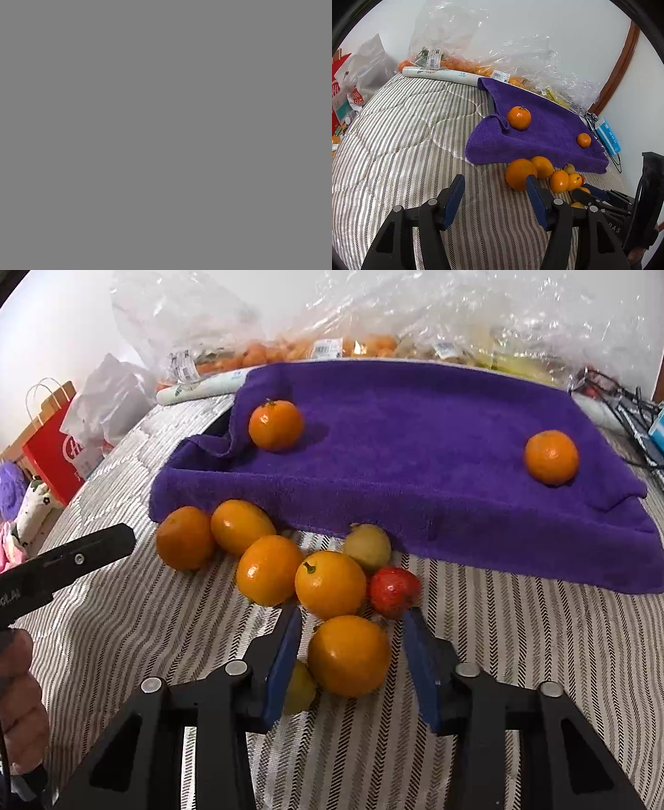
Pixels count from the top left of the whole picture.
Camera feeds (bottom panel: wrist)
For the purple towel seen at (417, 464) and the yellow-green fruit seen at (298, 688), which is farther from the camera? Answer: The purple towel lies farther out.
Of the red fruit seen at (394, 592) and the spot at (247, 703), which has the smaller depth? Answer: The spot at (247, 703) is nearer the lens.
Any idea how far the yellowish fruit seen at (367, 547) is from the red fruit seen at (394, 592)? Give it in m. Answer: Somewhere around 0.028 m.
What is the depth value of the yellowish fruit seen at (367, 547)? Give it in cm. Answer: About 14.0 cm.
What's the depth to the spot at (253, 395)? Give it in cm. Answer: I'd say 25.0 cm.
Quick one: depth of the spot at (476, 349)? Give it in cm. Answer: It's about 25.3 cm away.
